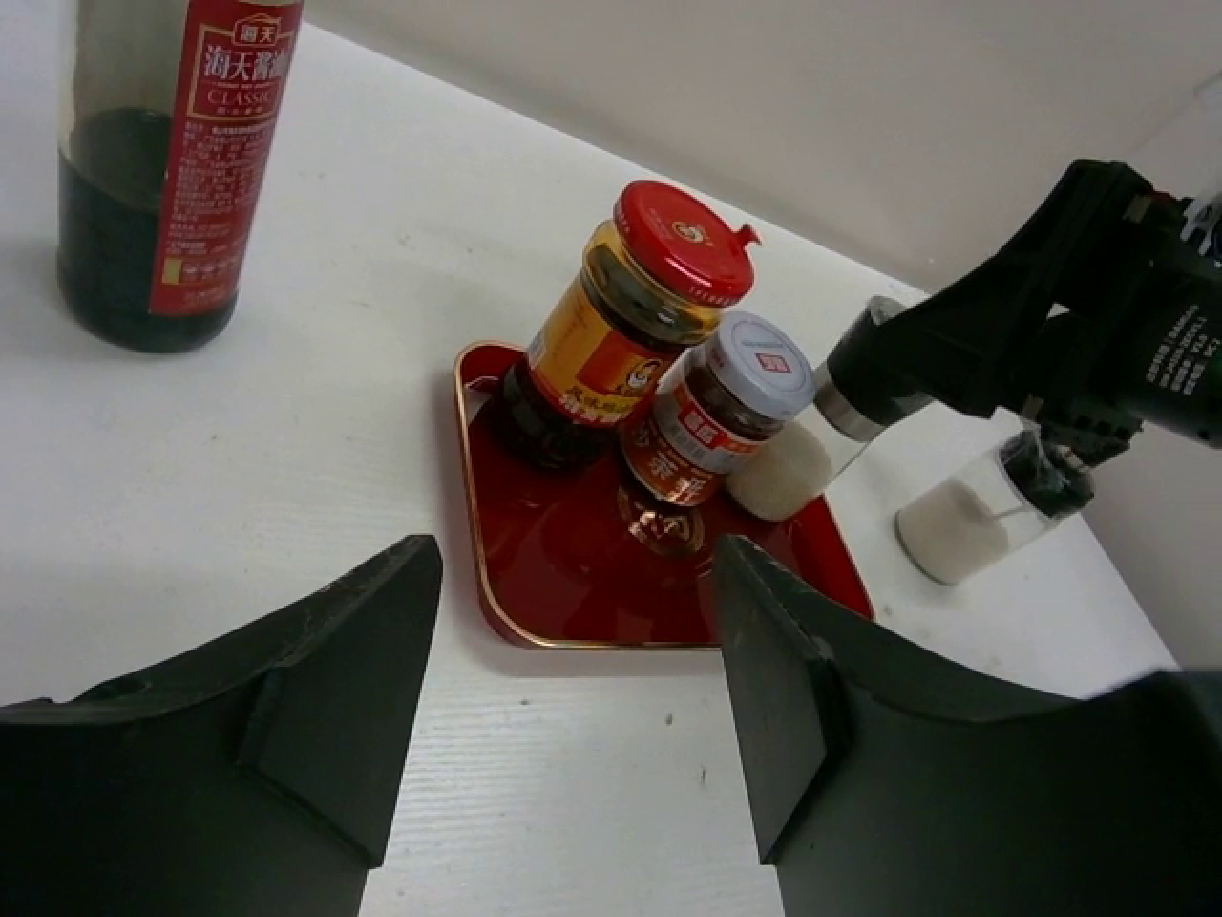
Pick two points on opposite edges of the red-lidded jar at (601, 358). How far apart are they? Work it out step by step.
Real size ≈ 14.1 cm
Opposite edges: (529, 460), (709, 208)
Size in pixels = √((709 − 529)² + (460 − 208)²) = 310 px
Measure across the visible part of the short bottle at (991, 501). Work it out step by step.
Real size ≈ 5.9 cm
Opposite edges: (969, 464), (1018, 546)
Size in pixels = √((1018 − 969)² + (546 − 464)²) = 96 px
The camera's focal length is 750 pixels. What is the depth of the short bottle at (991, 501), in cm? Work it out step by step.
Depth = focal length × real size / size in pixels = 750 × 5.9 / 96 = 46.1 cm
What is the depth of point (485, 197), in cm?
49.7
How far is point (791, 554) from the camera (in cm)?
43.9
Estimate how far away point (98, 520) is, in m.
0.255
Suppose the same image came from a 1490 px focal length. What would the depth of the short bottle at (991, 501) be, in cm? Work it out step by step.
Depth = focal length × real size / size in pixels = 1490 × 5.9 / 96 = 91.6 cm
